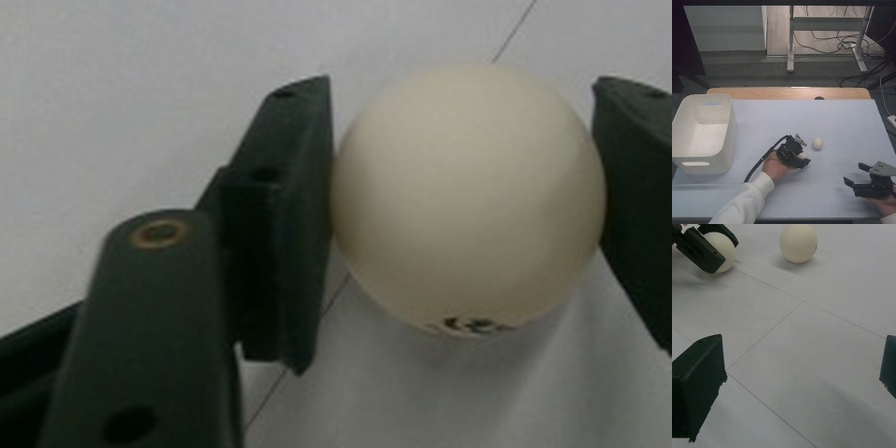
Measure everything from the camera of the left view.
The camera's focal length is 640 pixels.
width of the cream ball at (470, 199)? (Unit: meters) 0.039 m
In this picture, how far from the camera is the cream ball at (470, 199)? (Unit: meters) 0.084 m
